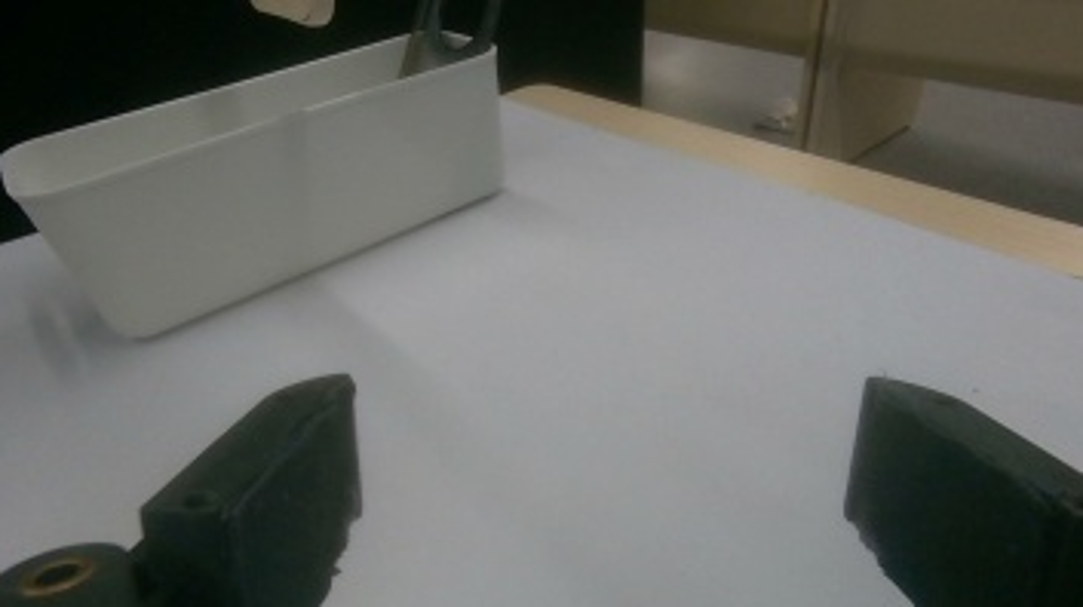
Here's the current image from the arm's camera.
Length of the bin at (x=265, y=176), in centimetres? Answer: 25.9 cm
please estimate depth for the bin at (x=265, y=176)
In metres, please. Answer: 0.362 m
